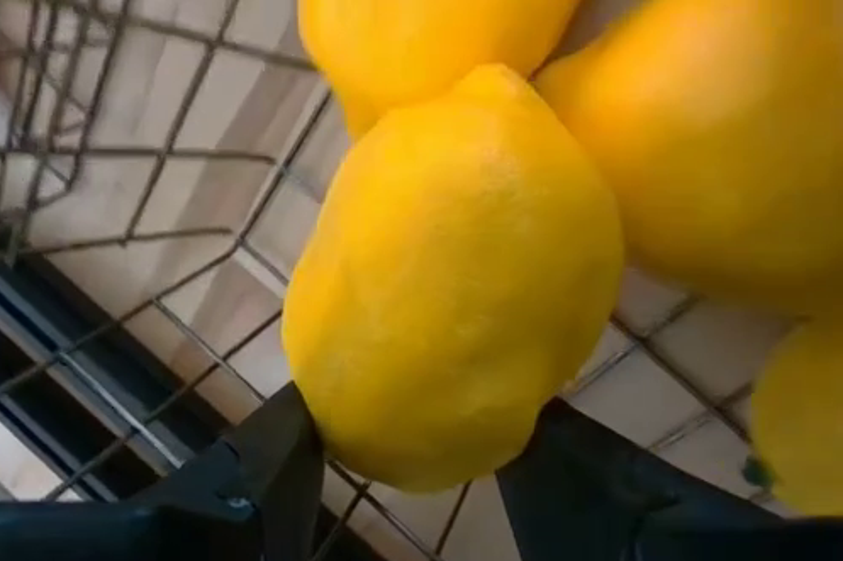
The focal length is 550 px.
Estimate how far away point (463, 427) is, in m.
0.081
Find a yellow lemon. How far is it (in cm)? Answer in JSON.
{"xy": [455, 280], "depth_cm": 7.3}
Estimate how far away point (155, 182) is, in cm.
18.6
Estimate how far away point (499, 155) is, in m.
0.071
